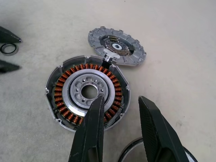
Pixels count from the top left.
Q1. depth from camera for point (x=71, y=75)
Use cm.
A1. The camera is 13.3 cm from point (x=71, y=75).

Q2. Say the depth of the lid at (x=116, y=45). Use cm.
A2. Around 17.7 cm.

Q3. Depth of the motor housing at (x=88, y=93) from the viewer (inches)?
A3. Roughly 5.3 in from the viewpoint.

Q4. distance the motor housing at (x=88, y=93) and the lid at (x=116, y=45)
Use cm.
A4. Roughly 7.9 cm in a straight line.

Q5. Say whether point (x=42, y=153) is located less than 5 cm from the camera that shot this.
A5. No

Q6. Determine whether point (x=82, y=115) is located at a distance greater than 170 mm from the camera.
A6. No

